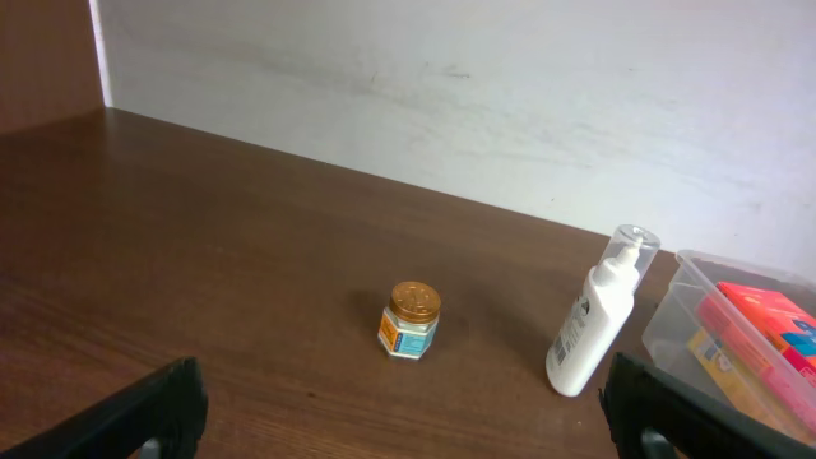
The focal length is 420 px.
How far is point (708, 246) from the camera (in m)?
0.606
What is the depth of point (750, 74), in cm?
49.9
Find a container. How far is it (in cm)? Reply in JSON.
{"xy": [706, 346], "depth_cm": 33.0}
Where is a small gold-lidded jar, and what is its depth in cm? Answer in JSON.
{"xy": [409, 320], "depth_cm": 30.3}
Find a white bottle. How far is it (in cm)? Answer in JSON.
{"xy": [602, 307], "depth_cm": 28.1}
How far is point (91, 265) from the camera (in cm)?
34.4
